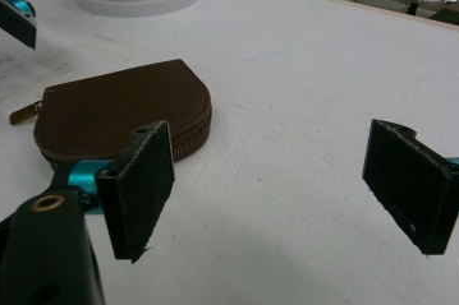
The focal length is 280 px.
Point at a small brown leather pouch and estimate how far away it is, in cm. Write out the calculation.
Pixel: (91, 109)
Opposite edges: (35, 139), (210, 102)
Size in the image = √((210 - 35)² + (139 - 102)²) = 179 px
Real size ≈ 10.2 cm
Distance from the camera = focal length × real size / size in the image = 280 × 10.2 / 179 = 16.0 cm
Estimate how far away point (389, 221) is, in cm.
15.8
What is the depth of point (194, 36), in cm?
30.1
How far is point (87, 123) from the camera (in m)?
0.163
